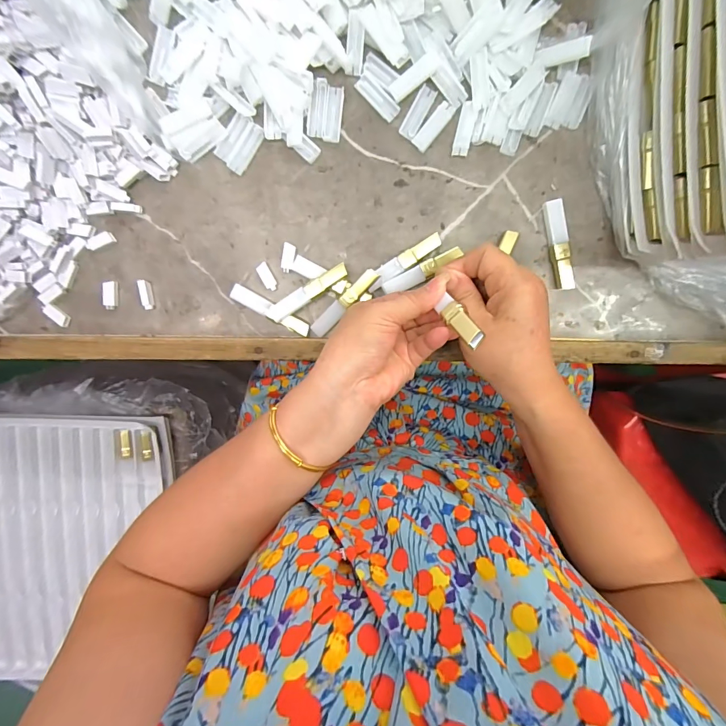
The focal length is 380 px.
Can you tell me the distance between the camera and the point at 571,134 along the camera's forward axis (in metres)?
0.320

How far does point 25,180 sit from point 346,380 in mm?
312

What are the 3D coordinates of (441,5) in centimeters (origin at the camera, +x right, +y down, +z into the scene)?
(6.0, -27.4, 29.5)

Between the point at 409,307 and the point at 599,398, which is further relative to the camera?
the point at 599,398

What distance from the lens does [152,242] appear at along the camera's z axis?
34.3 centimetres

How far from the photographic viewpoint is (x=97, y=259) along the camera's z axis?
1.140ft

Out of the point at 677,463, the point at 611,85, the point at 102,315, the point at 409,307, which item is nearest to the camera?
the point at 409,307

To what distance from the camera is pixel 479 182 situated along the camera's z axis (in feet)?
1.078

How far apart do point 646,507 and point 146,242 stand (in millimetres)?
469

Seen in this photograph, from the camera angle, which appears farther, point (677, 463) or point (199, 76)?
point (677, 463)

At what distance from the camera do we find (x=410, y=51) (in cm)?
30.9

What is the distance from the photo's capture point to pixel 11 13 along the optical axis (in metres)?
0.282

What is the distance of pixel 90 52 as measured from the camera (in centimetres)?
27.7

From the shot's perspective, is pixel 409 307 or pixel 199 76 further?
pixel 199 76

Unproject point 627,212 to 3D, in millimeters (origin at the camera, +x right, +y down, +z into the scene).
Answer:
(208, -118, 299)

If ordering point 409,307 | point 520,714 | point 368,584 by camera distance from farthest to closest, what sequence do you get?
point 409,307 → point 368,584 → point 520,714

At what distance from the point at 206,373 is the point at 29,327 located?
12.58 inches

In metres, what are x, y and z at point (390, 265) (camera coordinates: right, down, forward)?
(0.024, -0.084, 0.327)

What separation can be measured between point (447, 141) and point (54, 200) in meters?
0.338

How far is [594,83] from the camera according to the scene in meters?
0.302

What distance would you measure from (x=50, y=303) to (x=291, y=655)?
0.362 metres

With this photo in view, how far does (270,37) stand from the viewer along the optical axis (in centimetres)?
29.5

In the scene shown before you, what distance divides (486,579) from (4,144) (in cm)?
45.7
